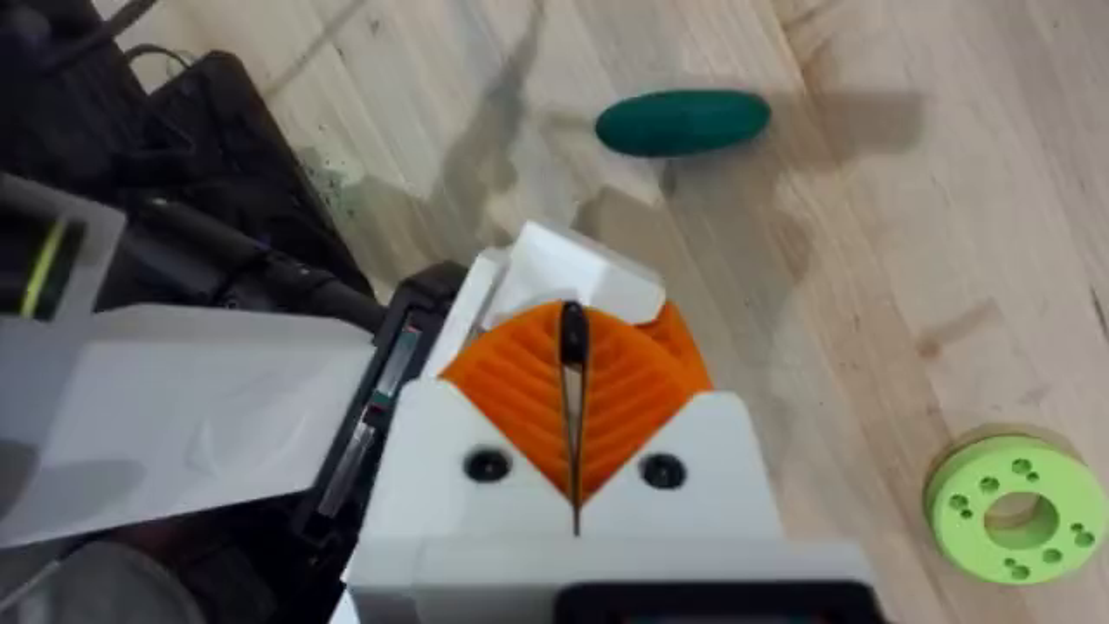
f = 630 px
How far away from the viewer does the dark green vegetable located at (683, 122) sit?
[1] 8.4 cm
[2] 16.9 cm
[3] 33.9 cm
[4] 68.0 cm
3
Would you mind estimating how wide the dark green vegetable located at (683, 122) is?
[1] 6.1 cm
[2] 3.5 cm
2
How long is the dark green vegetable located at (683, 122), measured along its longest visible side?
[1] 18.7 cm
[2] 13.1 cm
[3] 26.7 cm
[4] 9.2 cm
4
